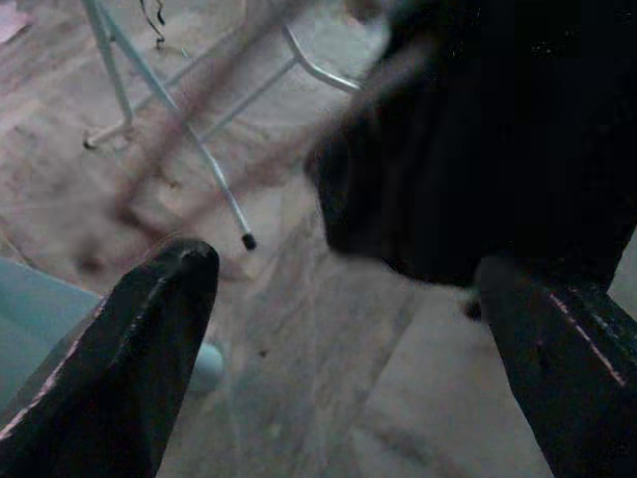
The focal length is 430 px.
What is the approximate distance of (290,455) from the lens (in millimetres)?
703

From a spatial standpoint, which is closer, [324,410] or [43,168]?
[324,410]

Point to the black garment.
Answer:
(492, 148)

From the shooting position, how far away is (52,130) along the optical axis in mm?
1184

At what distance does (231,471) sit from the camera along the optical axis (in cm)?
70.0

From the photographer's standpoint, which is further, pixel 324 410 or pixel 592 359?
pixel 324 410

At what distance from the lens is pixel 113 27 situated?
28.79 inches

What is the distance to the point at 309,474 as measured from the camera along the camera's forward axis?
0.685 metres

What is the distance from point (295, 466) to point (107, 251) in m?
0.613

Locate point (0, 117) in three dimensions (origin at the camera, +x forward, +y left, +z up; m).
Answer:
(1.239, 0.940, 0.358)

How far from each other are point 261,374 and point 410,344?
282mm

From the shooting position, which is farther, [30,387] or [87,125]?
[87,125]

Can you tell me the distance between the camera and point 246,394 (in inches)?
29.96

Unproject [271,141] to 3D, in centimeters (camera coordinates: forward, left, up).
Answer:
(106.2, 11.8, 24.4)

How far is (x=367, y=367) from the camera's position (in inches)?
30.02

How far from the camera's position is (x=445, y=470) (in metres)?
0.665

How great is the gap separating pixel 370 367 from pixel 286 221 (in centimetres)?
36.2

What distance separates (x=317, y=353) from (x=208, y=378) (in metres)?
0.201
